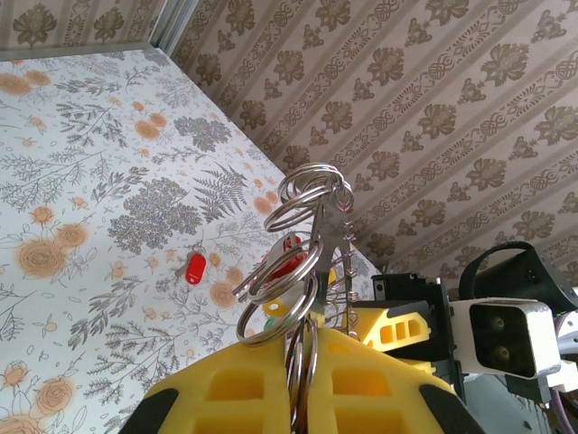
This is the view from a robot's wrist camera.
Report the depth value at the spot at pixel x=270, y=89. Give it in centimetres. About 76 cm.
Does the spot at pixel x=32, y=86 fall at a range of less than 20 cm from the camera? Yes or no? No
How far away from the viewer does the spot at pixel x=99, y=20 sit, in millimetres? 621 mm, roughly.
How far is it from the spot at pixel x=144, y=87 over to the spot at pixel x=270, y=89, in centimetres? Looks like 25 cm.
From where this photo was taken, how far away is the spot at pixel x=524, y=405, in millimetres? Close to 857 mm.
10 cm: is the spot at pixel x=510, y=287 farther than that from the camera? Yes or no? Yes
